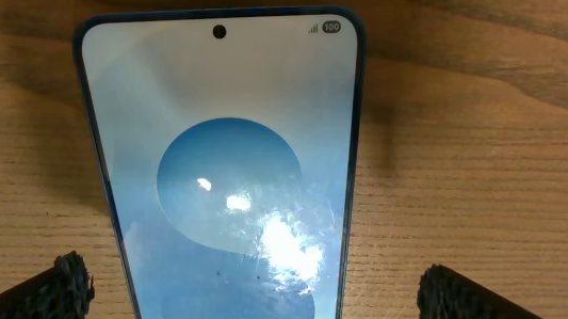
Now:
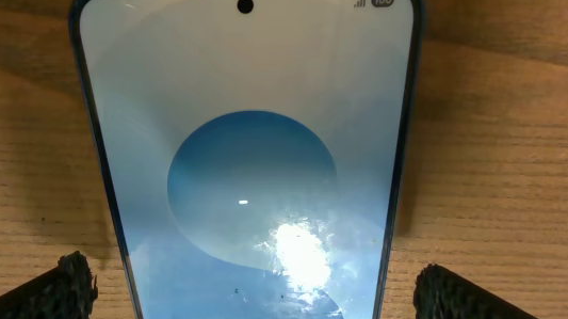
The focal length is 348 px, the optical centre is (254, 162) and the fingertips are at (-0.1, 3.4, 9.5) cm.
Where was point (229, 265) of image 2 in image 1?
[211, 250]
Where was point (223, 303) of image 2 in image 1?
[206, 284]
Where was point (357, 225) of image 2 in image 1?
[320, 214]
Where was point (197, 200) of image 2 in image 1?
[183, 193]
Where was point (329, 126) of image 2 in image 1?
[292, 130]
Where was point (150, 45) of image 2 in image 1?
[142, 64]
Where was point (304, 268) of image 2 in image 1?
[276, 252]
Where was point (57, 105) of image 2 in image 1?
[60, 113]
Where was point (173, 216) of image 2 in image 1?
[162, 207]
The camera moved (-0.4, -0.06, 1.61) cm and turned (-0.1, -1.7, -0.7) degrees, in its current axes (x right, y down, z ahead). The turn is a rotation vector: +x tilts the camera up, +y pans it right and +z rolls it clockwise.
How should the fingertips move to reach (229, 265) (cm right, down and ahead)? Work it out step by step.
In image 1: (211, 250)
Lens distortion: small
Without the rotation = (211, 250) rotated by (0.1, 1.7, 0.7) degrees = (220, 249)
Shift in y = 249 − 265 = -16 px
Pixels from centre = 249 − 162 = 87 px
Depth = (focal length × move down − pixels from centre × move ahead) / shift = (348 × (-0.06) − 87 × 1.61) / (-16) = (-20.88 − 140.07) / (-16) = -160.95 / (-16) = 10.1 cm
Right of the camera = (x − centre x) × depth / focal length = (229 − 254) × 10.1 / 348 = -0.7 cm
Down from the camera = (y − centre y) × depth / focal length = (265 − 162) × 10.1 / 348 = 3.0 cm
From the fingertips = (right, down, depth) − fingertips = (-0.7, 3.0, 10.1) − (-0.1, 3.4, 9.5) = (-0.6, -0.4, 0.6) cm
Is that point where the fingertips would close? maybe
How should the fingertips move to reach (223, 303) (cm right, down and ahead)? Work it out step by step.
In image 1: (206, 284)
Lens distortion: small
Without the rotation = (206, 284) rotated by (0.1, 1.7, 0.7) degrees = (215, 282)
Shift in y = 282 − 303 = -21 px
Pixels from centre = 282 − 162 = 120 px
Depth = (focal length × move down − pixels from centre × move ahead) / shift = (348 × (-0.06) − 120 × 1.61) / (-21) = (-20.88 − 193.2) / (-21) = -214.08 / (-21) = 10.2 cm
Right of the camera = (x − centre x) × depth / focal length = (223 − 254) × 10.2 / 348 = -0.9 cm
Down from the camera = (y − centre y) × depth / focal length = (303 − 162) × 10.2 / 348 = 4.1 cm
From the fingertips = (right, down, depth) − fingertips = (-0.9, 4.1, 10.2) − (-0.1, 3.4, 9.5) = (-0.8, 0.7, 0.7) cm
Is that point where the fingertips would close? maybe
